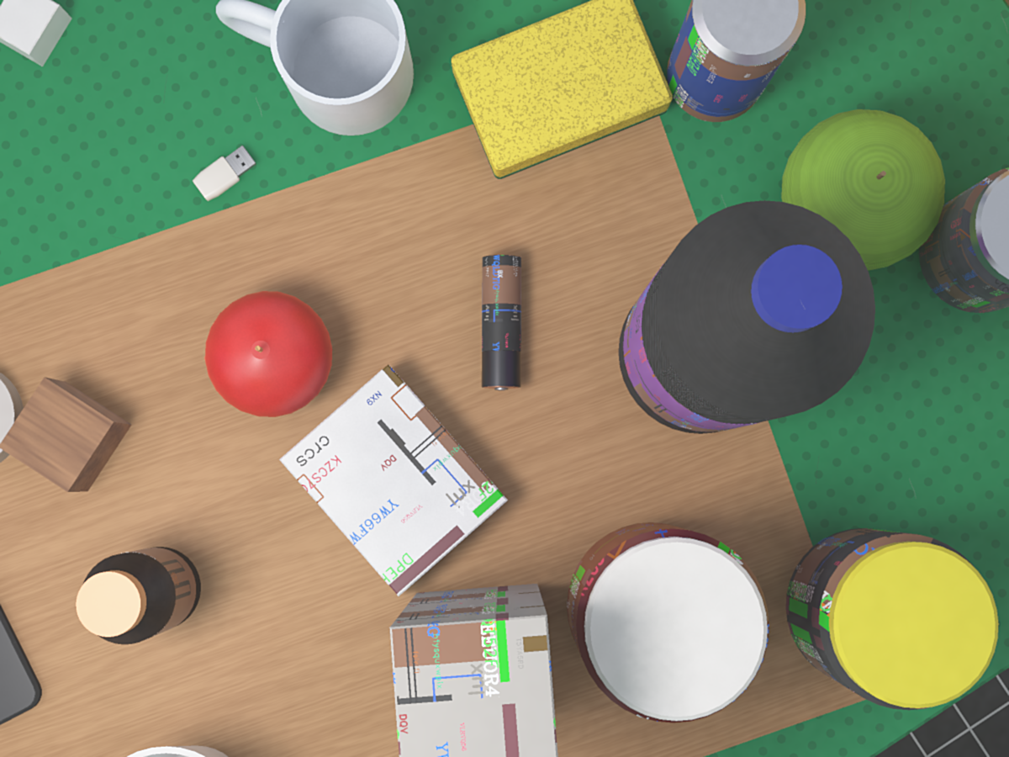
The battery located at <501, 322> sits 89.4 centimetres from the camera.
The box located at <393, 479> lies at roughly 88.1 centimetres from the camera.
The actual distance between the spot at pixel <1002, 597> and the box located at <393, 479> is close to 33.1 centimetres.
The sponge located at <561, 84> lies at a distance from the battery located at <501, 322> of about 12.9 centimetres.
Checking the bottle located at <748, 320> against the sponge located at <561, 84>, the farther from the camera turns out to be the sponge.
The Euclidean distance from the spot at pixel <472, 283> to the bottle located at <748, 320> measures 30.7 centimetres.
The actual distance between the spot at pixel <972, 270> and the spot at pixel <298, 62> is close to 37.2 centimetres.
The depth of the spot at pixel <485, 505> is 88.0 centimetres.
